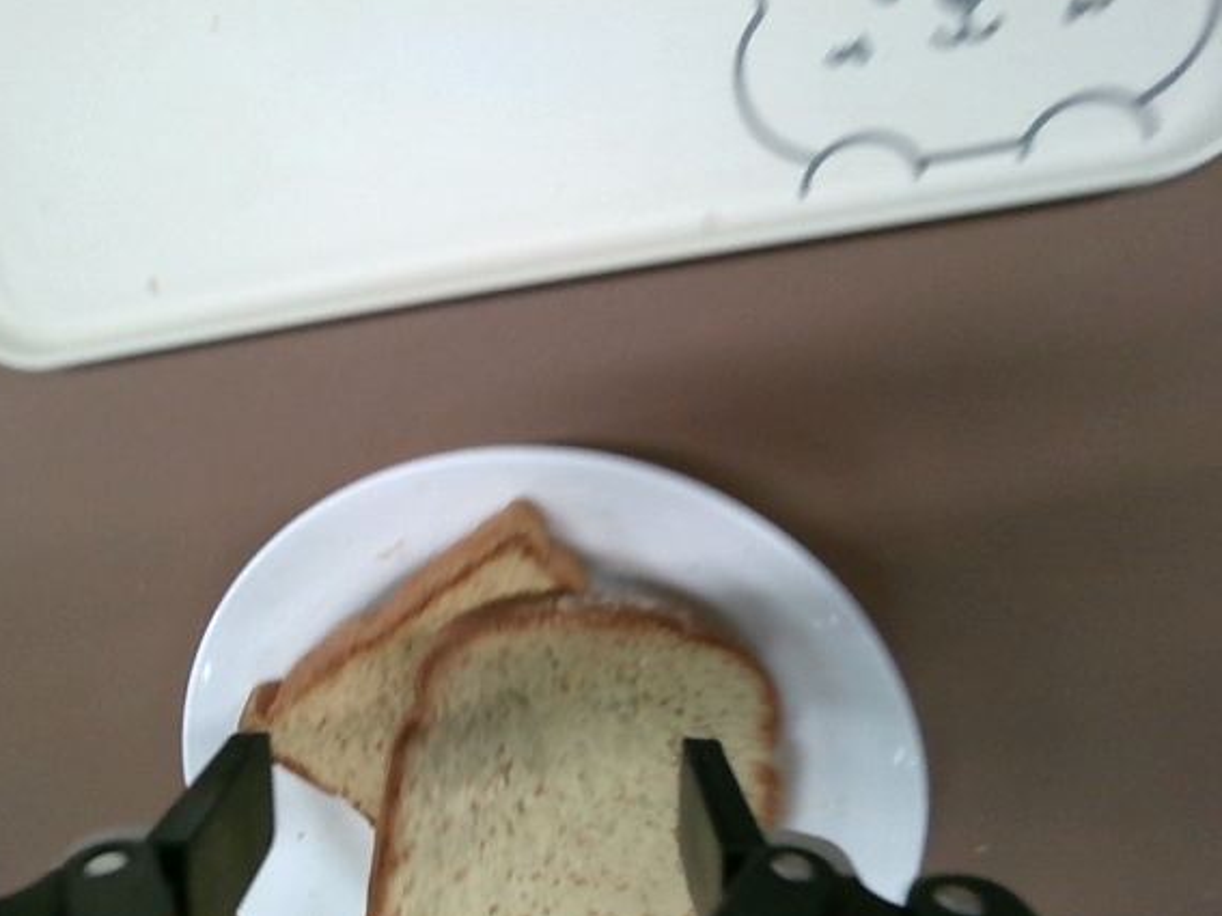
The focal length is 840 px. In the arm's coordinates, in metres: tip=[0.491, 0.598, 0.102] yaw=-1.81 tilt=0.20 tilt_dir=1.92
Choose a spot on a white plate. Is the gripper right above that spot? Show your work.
White plate: pixel (792, 617)
Where the gripper would land: (532, 640)
Error right in the image: about 0.069 m
Error up in the image: about 0.003 m
Image right, in the arm's axes = (cos(yaw), sin(yaw)) = (cos(-1.81), sin(-1.81)) = (-0.237, -0.972)
Image up, in the arm's axes = (-sin(yaw), cos(yaw)) = (0.972, -0.237)
Move = error right * image right + error up * image up = 0.069 * (-0.237, -0.972) + 0.003 * (0.972, -0.237) = (-0.013, -0.068) m
Goal = tip + move = (0.491, 0.598) + (-0.013, -0.068) = (0.478, 0.530) m
Length of the move = sqrt((-0.013)^2 + (-0.068)^2) = 0.069 m
Lined up (within 0.02 m)? 0.069 >= 0.02, so no
